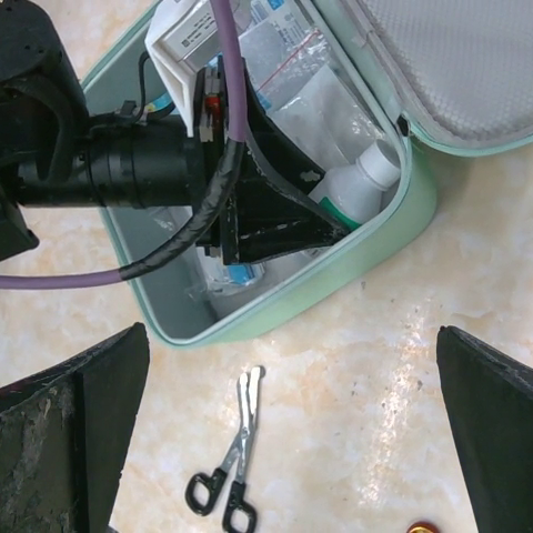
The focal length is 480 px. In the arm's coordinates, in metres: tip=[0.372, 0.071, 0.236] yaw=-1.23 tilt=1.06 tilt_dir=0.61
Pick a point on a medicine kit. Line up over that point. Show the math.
Medicine kit: at (459, 77)
Going straight down, the gripper lands at: (427, 335)
Gap right in the picture ≈ 0.040 m
Gap up in the picture ≈ 0.145 m
Picture right, in the arm's axes = (cos(yaw), sin(yaw)) = (cos(-1.23), sin(-1.23)) = (0.334, -0.942)
Picture up, in the arm's axes = (-sin(yaw), cos(yaw)) = (0.942, 0.334)
Move = gap right × picture right + gap up × picture up = 0.040 × (0.334, -0.942) + 0.145 × (0.942, 0.334) = (0.150, 0.011) m
New position = tip + move = (0.372, 0.071) + (0.150, 0.011) = (0.522, 0.082) m
Length of the move = √(0.150² + 0.011²) = 0.150 m
Lined up before moving (within 0.02 m)? 0.150 ≥ 0.02, so no
